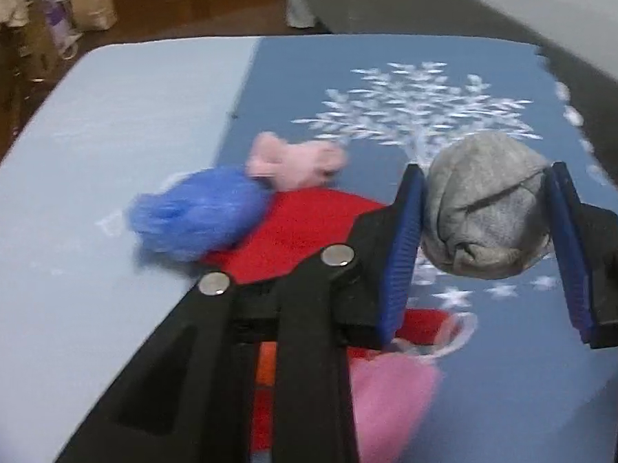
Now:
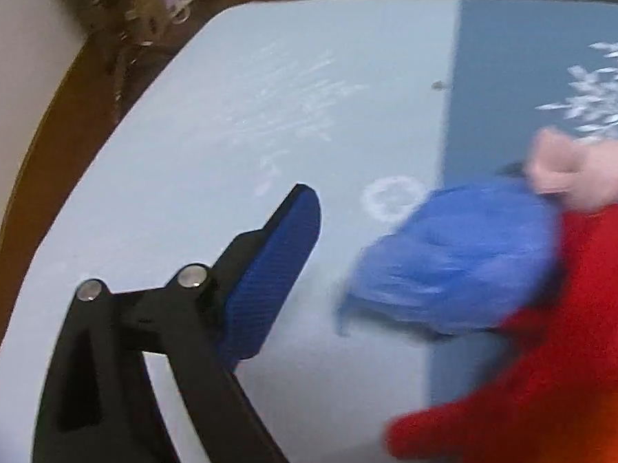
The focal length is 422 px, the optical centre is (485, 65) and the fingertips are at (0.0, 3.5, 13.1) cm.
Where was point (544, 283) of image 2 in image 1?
[242, 233]
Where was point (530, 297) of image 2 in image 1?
[227, 240]
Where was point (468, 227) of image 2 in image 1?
[190, 190]
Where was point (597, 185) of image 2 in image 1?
[293, 172]
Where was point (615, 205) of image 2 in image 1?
[310, 187]
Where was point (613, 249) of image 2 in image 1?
[291, 215]
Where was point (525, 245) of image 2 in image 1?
[225, 203]
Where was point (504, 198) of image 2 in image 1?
[224, 177]
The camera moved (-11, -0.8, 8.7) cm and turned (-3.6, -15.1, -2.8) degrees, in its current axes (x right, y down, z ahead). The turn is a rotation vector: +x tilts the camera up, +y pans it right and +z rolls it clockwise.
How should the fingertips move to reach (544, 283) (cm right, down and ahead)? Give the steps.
Same point in image 1: (242, 233)
Lens distortion: too large to triangulate
Depth by eye ≈ 14.0 cm
Right of the camera ≈ 2.2 cm
Down from the camera ≈ 8.0 cm
From the fingertips = (right, down, depth) − fingertips = (2.2, 8.0, 14.0) − (0.0, 3.5, 13.1) = (2.2, 4.5, 0.9) cm
Between the fingers? no
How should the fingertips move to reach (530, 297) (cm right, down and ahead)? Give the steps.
Same point in image 1: (227, 240)
Lens distortion: too large to triangulate
Depth by eye ≈ 13.7 cm
Right of the camera ≈ 1.7 cm
Down from the camera ≈ 8.5 cm
From the fingertips = (right, down, depth) − fingertips = (1.7, 8.5, 13.7) − (0.0, 3.5, 13.1) = (1.7, 5.0, 0.6) cm
Between the fingers? no
